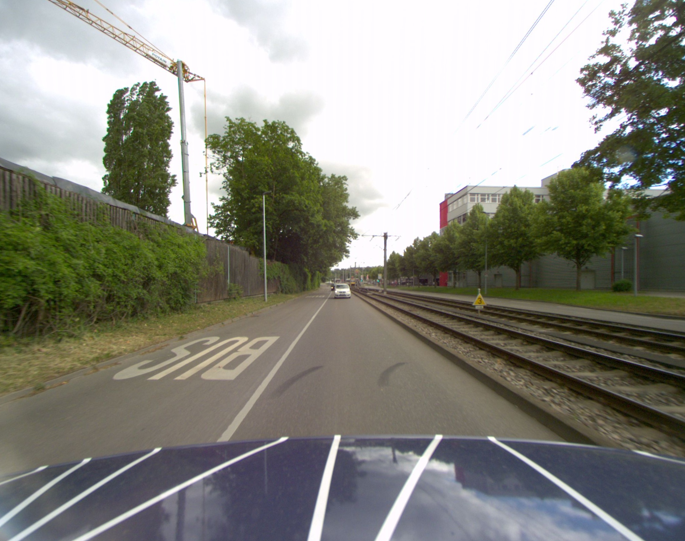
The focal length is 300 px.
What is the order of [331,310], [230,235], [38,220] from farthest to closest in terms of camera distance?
1. [230,235]
2. [331,310]
3. [38,220]

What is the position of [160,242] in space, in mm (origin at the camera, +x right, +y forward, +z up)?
(-6132, 10022, 911)

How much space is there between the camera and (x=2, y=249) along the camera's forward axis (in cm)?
475

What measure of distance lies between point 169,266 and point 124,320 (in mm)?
2181

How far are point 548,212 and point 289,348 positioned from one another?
33468 mm

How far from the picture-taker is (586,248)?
27.3 m

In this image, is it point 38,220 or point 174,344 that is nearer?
point 38,220

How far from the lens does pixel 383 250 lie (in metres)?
37.0

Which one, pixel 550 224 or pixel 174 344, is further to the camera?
pixel 550 224

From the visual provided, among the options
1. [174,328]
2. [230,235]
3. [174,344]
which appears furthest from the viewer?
[230,235]

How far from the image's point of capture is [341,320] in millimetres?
13131

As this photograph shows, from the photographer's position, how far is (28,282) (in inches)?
196

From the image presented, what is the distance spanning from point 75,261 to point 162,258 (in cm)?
331

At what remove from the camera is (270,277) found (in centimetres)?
2609

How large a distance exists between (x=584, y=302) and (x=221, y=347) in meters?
25.3

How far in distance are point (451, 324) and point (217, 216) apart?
35.0 m

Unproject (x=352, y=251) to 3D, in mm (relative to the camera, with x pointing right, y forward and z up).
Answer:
(1319, 43477, 2585)

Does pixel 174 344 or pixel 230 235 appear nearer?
pixel 174 344

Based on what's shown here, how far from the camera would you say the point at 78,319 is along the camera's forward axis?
6.61 metres

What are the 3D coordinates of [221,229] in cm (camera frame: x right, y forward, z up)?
(-1588, 3915, 522)

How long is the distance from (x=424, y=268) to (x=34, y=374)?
64.4 m

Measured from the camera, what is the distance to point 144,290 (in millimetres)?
8949

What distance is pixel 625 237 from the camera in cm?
2874
